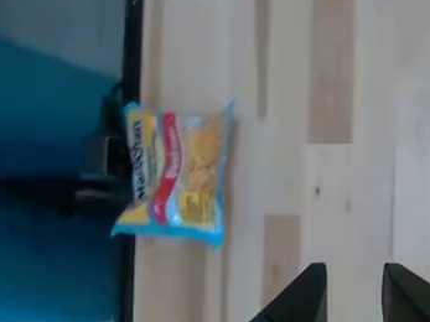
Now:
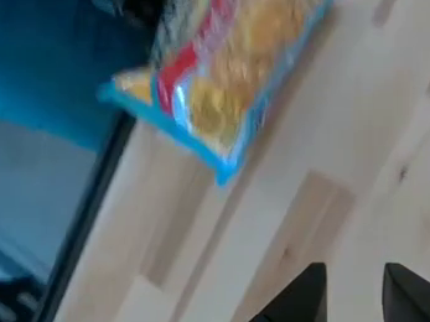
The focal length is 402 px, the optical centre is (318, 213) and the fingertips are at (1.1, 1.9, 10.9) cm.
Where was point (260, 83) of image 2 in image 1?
[215, 178]
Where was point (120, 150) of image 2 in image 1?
[132, 260]
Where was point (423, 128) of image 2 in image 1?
[315, 161]
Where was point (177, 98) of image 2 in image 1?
[169, 209]
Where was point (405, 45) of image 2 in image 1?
[283, 123]
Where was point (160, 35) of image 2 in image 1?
[134, 182]
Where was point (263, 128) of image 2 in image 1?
[225, 204]
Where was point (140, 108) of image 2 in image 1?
[141, 228]
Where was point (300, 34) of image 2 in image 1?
[224, 143]
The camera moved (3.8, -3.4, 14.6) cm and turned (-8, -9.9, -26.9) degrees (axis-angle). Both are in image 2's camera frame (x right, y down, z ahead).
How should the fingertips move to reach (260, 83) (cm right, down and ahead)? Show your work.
Same point in image 1: (215, 178)
Lens distortion: small
With the camera's turn undone = (215, 178) rotated by (8, 9.9, 26.9) degrees = (322, 96)
Shift in x = 322 - 260 = 62 px
Pixels from centre = 322 - 318 = 4 px
Depth = (focal length × move right - pixels from centre × move ahead) / shift = (402 × 3.8 - 4 × 14.6) / 62 = (1527.6 - 58.4) / 62 = 1469.2 / 62 = 23.7 cm
Right of the camera = (x - centre x) × depth / focal length = (260 - 318) × 23.7 / 402 = -3.4 cm
Down from the camera = (y - centre y) × depth / focal length = (83 - 213) × 23.7 / 402 = -7.7 cm
From the fingertips = (right, down, depth) - fingertips = (-3.4, -7.7, 23.7) - (1.1, 1.9, 10.9) = (-4.5, -9.6, 12.8) cm
Would closing now pinch that exact spot? no
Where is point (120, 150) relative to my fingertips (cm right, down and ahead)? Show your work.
Same point in image 1: (132, 260)
Lens distortion: small
With the camera's turn undone = (132, 260) rotated by (8, 9.9, 26.9) degrees = (219, 136)
Shift in x = 219 - 120 = 99 px
Pixels from centre = 219 - 318 = -99 px
Depth = (focal length × move right - pixels from centre × move ahead) / shift = (402 × 3.8 - (-99) × 14.6) / 99 = (1527.6 - (-1445.4)) / 99 = 2973 / 99 = 30.0 cm
Right of the camera = (x - centre x) × depth / focal length = (120 - 318) × 30.0 / 402 = -14.8 cm
Down from the camera = (y - centre y) × depth / focal length = (150 - 213) × 30.0 / 402 = -4.7 cm
From the fingertips = (right, down, depth) - fingertips = (-14.8, -4.7, 30.0) - (1.1, 1.9, 10.9) = (-15.9, -6.6, 19.1) cm
Would closing now pinch that exact spot? no
